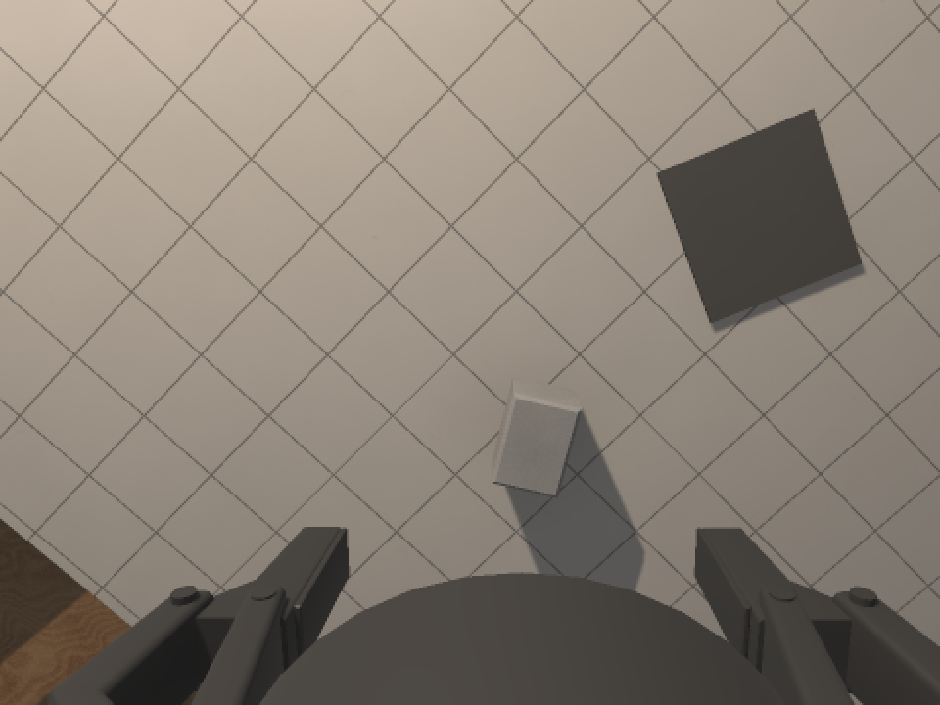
Estimate depth: the tile seen at 760,216. (in cm) No need to be exact. Format: JSON

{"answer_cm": 26}

Estimate depth: the point at 324,502. (in cm) No need to be exact. Format: JSON

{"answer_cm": 28}

Estimate depth: the point at 361,523. (in cm) No need to be exact. Format: JSON

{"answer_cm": 29}

Estimate depth: the point at 498,81. (in cm) No need to be exact. Format: JSON

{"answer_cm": 25}

What lateral offset separates the tile seen at 760,216 from the gripper's fingertips, in cm? No need to be exact. Format: JSON Count left as positive.

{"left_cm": -10}

End effector frame, image vertical: up or down toward the tile seen at 760,216? Format: JSON

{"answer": "up"}

Is the point at 324,502 on the gripper's right or left side? Format: JSON

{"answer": "left"}

How far to the side of the end effector does the point at 361,523 lie, in cm? No need to be exact. Format: JSON Use signs: + is left.

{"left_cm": 7}

